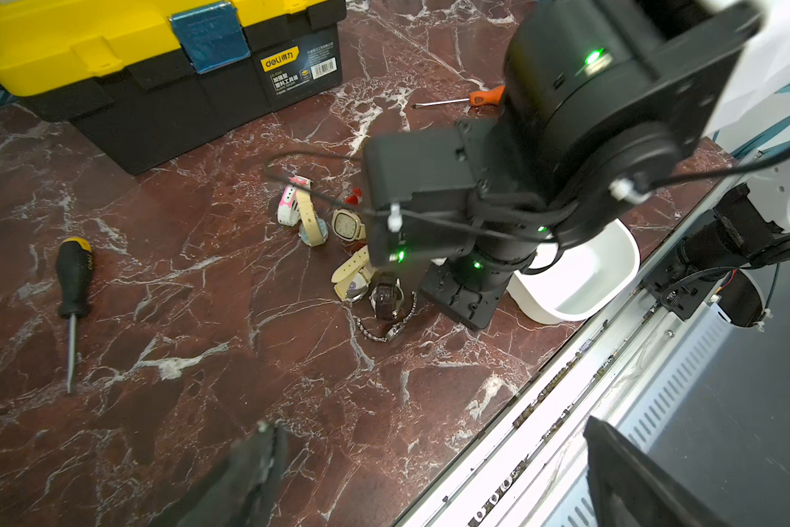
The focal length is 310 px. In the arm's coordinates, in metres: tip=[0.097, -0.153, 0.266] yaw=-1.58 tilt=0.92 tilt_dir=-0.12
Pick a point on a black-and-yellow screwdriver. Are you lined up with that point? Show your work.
Black-and-yellow screwdriver: at (72, 289)
Going straight down, the gripper lands at: (398, 422)
Error right in the image: about -0.349 m
Error up in the image: about 0.120 m
Image right, in the arm's axes = (cos(yaw), sin(yaw)) = (cos(-1.58), sin(-1.58)) = (-0.009, -1.000)
Image up, in the arm's axes = (-sin(yaw), cos(yaw)) = (1.000, -0.009)
Move = error right * image right + error up * image up = -0.349 * (-0.009, -1.000) + 0.120 * (1.000, -0.009) = (0.123, 0.348) m
Target = tip + move = (0.097, -0.153) + (0.123, 0.348) = (0.220, 0.195) m
Distance to move = sqrt(0.123^2 + 0.348^2) = 0.369 m
Lined up (within 0.02 m)? 0.369 >= 0.02, so no
